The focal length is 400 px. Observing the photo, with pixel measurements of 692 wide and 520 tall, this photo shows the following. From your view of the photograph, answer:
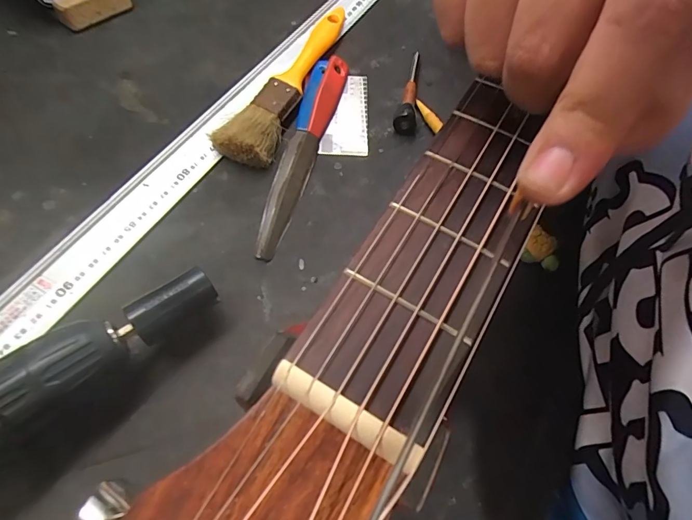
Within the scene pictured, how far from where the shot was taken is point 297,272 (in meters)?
0.24

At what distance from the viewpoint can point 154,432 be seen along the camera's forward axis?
7.72 inches

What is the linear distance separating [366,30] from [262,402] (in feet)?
1.21

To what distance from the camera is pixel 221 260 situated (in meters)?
0.24

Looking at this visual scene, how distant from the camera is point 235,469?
0.10 meters

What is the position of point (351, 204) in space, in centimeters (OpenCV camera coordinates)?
(0.4, -3.8, 27.0)

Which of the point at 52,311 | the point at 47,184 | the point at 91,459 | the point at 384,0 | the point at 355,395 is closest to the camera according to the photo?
the point at 355,395

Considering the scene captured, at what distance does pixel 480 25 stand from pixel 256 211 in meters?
0.18

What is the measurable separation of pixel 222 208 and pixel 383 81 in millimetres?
177

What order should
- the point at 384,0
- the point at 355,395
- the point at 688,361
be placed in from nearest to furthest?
the point at 355,395 → the point at 688,361 → the point at 384,0

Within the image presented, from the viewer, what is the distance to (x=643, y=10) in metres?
0.09

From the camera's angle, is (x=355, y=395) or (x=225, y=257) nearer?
(x=355, y=395)

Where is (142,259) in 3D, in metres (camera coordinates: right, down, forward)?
(-0.122, 0.000, 0.239)

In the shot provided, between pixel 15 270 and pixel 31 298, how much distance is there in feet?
0.09

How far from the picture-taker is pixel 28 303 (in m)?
0.22

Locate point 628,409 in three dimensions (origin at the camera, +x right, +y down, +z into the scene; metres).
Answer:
(0.115, 0.061, 0.162)

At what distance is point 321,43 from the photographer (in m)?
0.34

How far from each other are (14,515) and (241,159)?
0.22 m

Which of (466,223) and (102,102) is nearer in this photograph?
(466,223)

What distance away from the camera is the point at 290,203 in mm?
263

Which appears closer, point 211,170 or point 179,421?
point 179,421

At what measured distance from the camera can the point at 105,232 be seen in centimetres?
24.3

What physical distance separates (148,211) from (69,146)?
0.09 meters
